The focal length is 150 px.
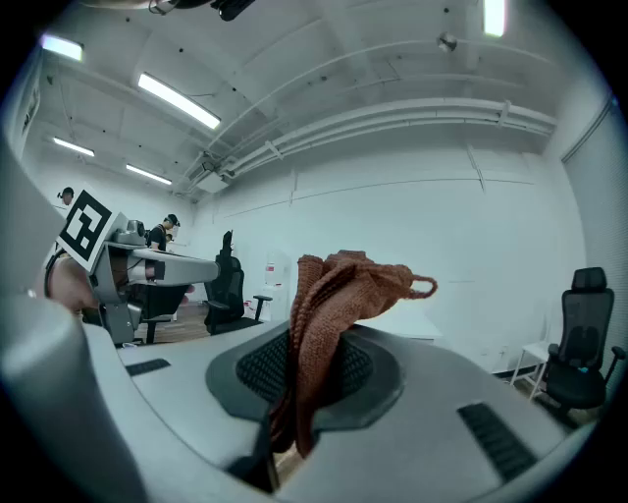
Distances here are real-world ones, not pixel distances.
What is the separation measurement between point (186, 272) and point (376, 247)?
1632mm

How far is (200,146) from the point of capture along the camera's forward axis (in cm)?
213.0

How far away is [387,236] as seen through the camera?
150.7cm

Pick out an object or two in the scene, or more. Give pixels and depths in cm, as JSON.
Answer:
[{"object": "cloth", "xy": [334, 315], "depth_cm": 7.6}]

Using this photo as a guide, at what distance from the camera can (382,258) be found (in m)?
1.491

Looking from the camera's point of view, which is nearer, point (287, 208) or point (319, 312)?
point (319, 312)

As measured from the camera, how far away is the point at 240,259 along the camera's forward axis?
2601 millimetres

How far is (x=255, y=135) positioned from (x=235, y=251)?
2.198 m

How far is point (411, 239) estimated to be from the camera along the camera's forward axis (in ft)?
4.521

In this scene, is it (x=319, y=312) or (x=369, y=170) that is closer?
(x=319, y=312)

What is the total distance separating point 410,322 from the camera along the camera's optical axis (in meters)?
1.002

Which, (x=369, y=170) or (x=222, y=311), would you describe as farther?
(x=369, y=170)

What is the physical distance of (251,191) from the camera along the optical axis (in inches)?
112.27

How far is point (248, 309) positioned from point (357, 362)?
240.7 cm

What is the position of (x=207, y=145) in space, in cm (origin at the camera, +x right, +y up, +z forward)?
(-189.3, 181.8, 202.1)

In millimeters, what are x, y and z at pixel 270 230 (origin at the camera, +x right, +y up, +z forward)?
(-695, 274, 2350)

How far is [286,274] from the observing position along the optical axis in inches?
78.81

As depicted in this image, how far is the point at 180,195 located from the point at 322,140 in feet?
16.356
